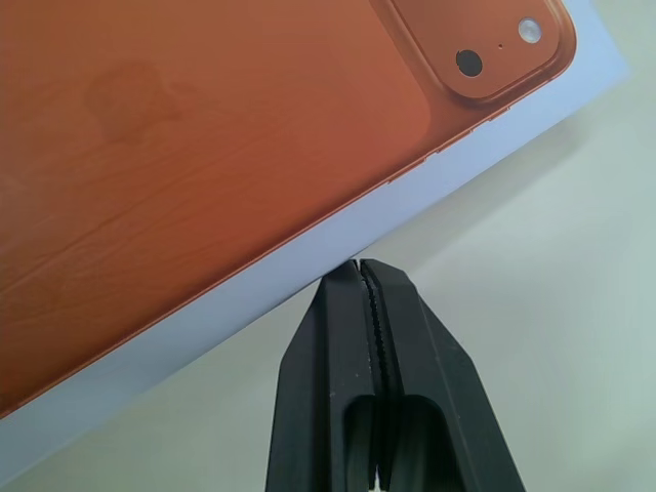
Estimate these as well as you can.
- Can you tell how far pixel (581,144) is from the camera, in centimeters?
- Roughly 14.8 cm.
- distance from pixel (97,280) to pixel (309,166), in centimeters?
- Roughly 5.3 cm.
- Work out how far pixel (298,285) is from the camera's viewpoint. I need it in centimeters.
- Roughly 8.5 cm.
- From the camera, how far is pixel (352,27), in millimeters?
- Roughly 97 mm.
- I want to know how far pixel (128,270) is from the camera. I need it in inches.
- Roughly 3.5 in.
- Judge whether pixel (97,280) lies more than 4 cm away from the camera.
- Yes.
